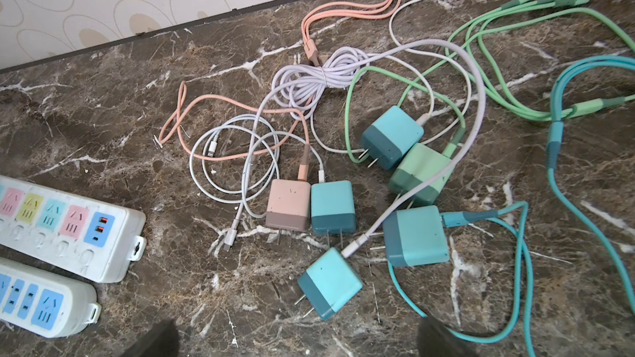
Suppose something hits the multi-colour power strip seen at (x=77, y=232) on the side opposite the teal charger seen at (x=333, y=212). Does the multi-colour power strip move left or right in the image?
Answer: right
Suppose the multi-colour power strip stays put and the teal charger gets nudged toward it. Seen from the camera, does the teal charger slide right or left?
Answer: left
After turning the picture upside down, would the teal charger end up nearer the bottom edge than the plug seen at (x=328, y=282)?
Answer: yes
